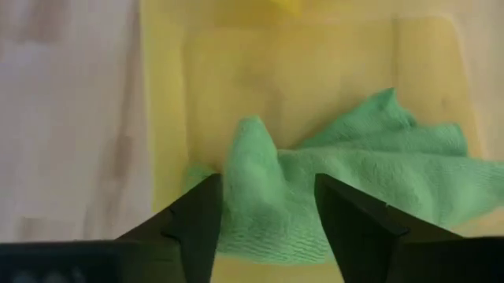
Depth-wise, along the approach, the green towel seen at 402,159 lies in front of the fingers by 2.0 inches.
The green towel seen at 402,159 lies to the gripper's right.
